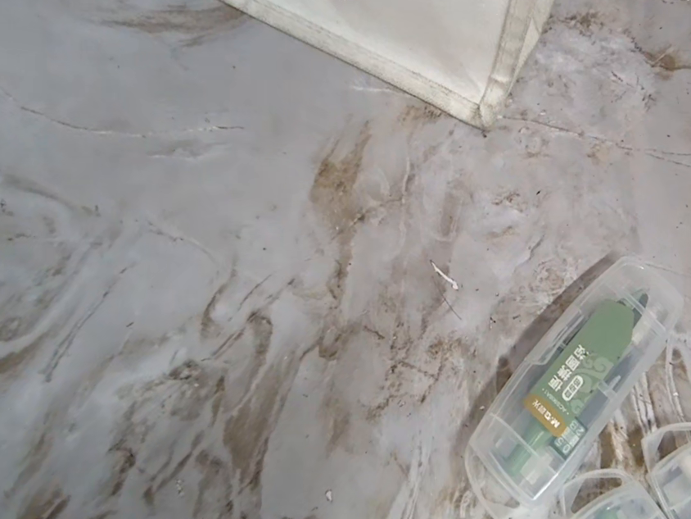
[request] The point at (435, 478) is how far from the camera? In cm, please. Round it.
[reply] 24 cm
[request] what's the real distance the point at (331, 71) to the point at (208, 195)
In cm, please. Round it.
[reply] 9 cm
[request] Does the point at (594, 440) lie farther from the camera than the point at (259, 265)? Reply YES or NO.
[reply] NO
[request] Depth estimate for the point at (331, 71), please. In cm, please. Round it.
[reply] 32 cm
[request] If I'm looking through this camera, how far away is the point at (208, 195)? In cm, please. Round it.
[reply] 29 cm
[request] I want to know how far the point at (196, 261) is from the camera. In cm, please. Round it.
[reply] 28 cm
